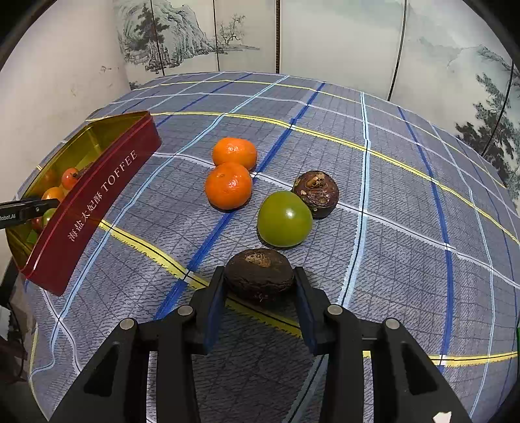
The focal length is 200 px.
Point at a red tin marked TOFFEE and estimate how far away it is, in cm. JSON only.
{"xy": [94, 202], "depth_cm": 14.7}
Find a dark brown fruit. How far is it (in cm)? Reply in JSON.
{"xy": [259, 273], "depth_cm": 10.0}
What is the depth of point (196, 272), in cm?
12.8
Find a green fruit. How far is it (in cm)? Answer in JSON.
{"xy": [284, 219], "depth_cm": 11.9}
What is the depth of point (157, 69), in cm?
104.2
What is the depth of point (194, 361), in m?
0.094
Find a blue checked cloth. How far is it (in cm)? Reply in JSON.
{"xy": [406, 211], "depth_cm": 15.6}
